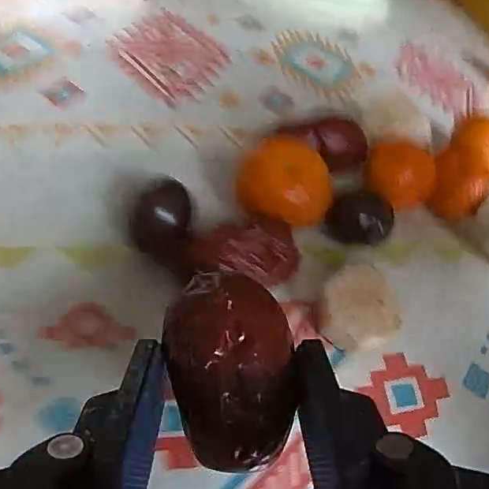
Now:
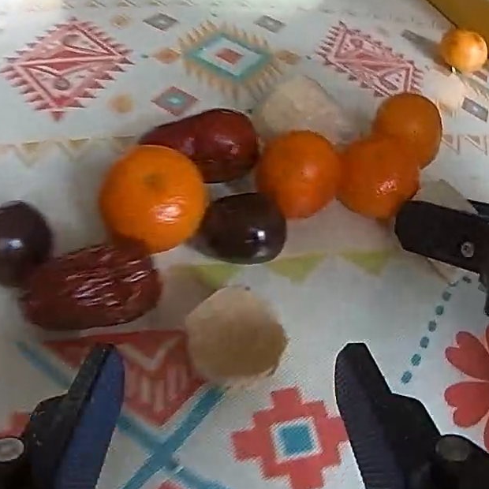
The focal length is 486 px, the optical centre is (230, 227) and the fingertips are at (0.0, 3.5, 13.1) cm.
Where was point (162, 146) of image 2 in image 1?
[294, 140]
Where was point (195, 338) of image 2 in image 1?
[331, 306]
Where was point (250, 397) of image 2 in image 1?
[367, 359]
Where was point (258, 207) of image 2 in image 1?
[373, 199]
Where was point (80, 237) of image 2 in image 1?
[218, 213]
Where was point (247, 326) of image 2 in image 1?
[374, 297]
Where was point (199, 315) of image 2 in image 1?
[336, 285]
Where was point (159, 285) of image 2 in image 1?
[297, 259]
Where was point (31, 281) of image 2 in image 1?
[189, 249]
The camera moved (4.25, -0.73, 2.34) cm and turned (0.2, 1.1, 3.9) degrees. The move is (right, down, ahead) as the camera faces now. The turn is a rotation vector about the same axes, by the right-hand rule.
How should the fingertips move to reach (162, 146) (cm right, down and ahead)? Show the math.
Same point in image 1: (294, 140)
Lens distortion: small
Corrected for the turn = (294, 140) rotated by (-0.2, -1.1, -3.9) degrees = (279, 138)
Shift in x = 279 - 162 = 117 px
Pixels from centre = 279 - 230 = 49 px
Depth = (focal length * move right - pixels from centre * move ahead) / shift = (486 * 4.25 - 49 * 2.34) / 117 = (2065.5 - 114.66) / 117 = 1950.84 / 117 = 16.7 cm
Right of the camera = (x - centre x) * depth / focal length = (162 - 230) * 16.7 / 486 = -2.3 cm
Down from the camera = (y - centre y) * depth / focal length = (146 - 227) * 16.7 / 486 = -2.8 cm
Offset = (right, down, depth) - fingertips = (-2.3, -2.8, 16.7) - (0.0, 3.5, 13.1) = (-2.3, -6.3, 3.6) cm
Between the fingers? no
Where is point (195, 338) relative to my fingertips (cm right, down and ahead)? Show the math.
Same point in image 1: (331, 306)
Lens distortion: small
Corrected for the turn = (331, 306) rotated by (-0.2, -1.1, -3.9) degrees = (327, 301)
Shift in x = 327 - 195 = 132 px
Pixels from centre = 327 - 230 = 97 px
Depth = (focal length * move right - pixels from centre * move ahead) / shift = (486 * 4.25 - 97 * 2.34) / 132 = (2065.5 - 226.98) / 132 = 1838.52 / 132 = 13.9 cm
Right of the camera = (x - centre x) * depth / focal length = (195 - 230) * 13.9 / 486 = -1.0 cm
Down from the camera = (y - centre y) * depth / focal length = (338 - 227) * 13.9 / 486 = 3.2 cm
Offset = (right, down, depth) - fingertips = (-1.0, 3.2, 13.9) - (0.0, 3.5, 13.1) = (-1.0, -0.3, 0.8) cm
Between the fingers? maybe
